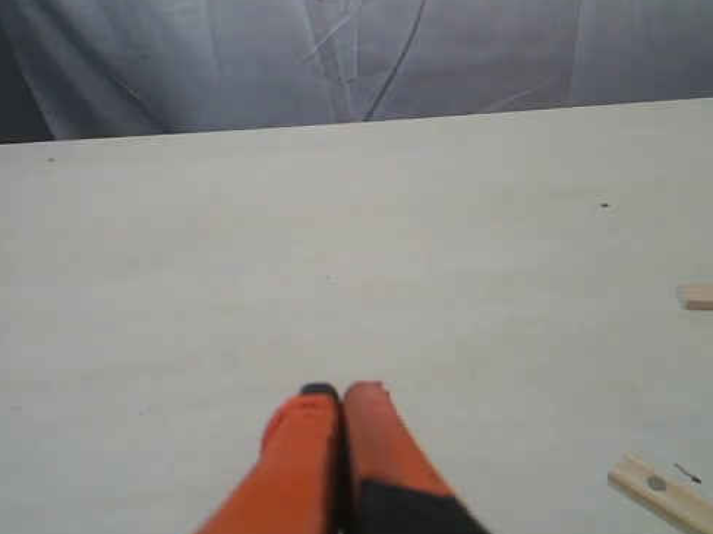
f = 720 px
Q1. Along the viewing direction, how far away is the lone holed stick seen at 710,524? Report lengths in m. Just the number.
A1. 0.317

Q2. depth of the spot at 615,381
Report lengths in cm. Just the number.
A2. 39.3

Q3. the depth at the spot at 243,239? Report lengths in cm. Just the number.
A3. 51.5

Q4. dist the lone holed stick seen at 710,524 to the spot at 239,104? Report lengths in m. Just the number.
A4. 0.639

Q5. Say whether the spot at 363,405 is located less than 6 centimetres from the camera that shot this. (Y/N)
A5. N

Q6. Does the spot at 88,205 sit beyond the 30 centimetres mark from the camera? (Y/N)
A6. Y

